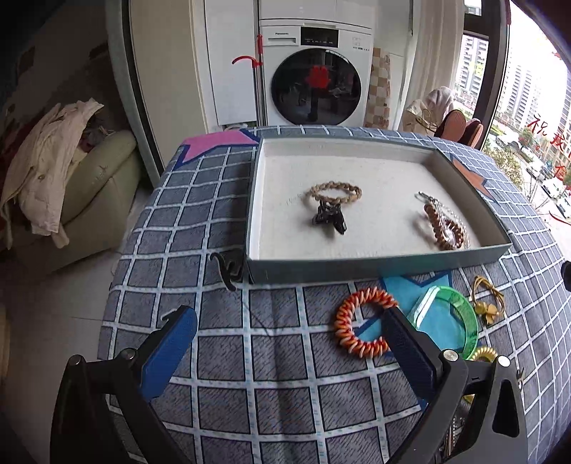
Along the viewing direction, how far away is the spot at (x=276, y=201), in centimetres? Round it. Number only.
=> 24
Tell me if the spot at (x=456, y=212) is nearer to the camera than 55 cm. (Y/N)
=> Y
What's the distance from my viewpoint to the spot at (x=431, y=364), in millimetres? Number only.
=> 59
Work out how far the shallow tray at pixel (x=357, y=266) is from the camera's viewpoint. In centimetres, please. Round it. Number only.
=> 16
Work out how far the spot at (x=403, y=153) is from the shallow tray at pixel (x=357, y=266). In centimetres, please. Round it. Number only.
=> 25
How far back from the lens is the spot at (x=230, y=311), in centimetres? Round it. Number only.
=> 16
